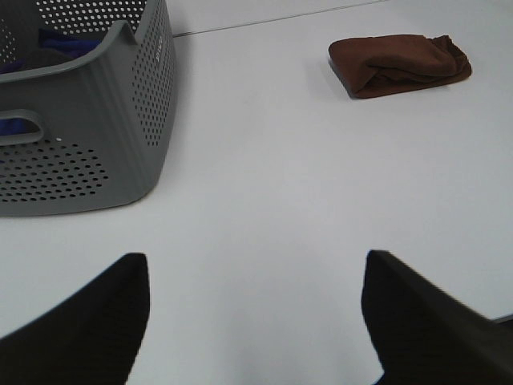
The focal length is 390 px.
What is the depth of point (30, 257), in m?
0.415
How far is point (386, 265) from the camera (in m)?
0.105
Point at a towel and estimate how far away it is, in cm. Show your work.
Pixel: (381, 66)
Opposite edges: (338, 71), (461, 51)
Size in pixels = √((461 − 338)² + (71 − 51)²) = 125 px
Actual size ≈ 17.8 cm
Distance = focal length × actual size ÷ size in pixels = 390 × 17.8 ÷ 125 = 55.5 cm
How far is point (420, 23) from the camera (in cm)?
67.0
